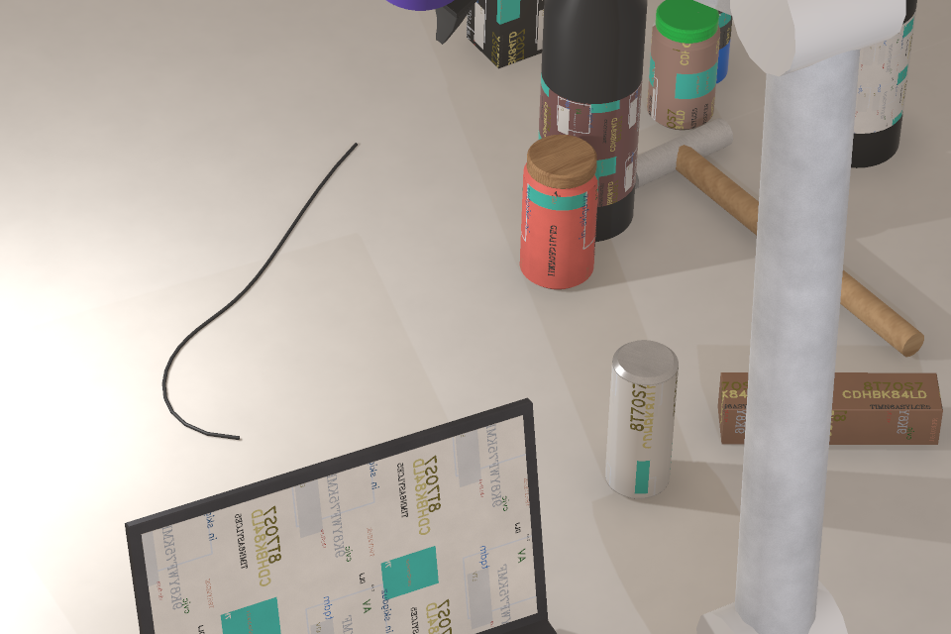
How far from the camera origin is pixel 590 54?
3110 millimetres

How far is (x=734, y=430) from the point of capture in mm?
3042

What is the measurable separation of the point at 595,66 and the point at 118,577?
604 millimetres

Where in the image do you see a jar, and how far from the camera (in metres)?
[684, 64], 3.314 metres

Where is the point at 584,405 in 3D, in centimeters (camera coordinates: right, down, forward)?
(9.2, 7.5, 308.5)

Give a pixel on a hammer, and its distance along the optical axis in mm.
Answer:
[744,210], 3251 mm

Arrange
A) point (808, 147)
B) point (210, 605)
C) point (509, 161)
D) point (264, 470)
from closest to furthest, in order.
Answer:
point (808, 147), point (210, 605), point (264, 470), point (509, 161)

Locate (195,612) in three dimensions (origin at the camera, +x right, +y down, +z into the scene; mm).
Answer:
(-208, 220, 2727)

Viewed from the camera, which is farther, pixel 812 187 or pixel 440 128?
pixel 440 128

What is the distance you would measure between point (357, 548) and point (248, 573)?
0.291ft

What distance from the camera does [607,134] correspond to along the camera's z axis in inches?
124.76

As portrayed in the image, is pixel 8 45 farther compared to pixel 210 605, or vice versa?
pixel 8 45

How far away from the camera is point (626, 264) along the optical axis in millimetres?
3224

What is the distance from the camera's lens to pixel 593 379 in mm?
3110

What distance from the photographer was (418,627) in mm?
2827

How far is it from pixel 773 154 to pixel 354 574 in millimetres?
559

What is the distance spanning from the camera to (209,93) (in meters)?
3.40

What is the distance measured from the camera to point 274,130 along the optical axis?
3.36 metres

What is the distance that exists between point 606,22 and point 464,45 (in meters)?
0.39
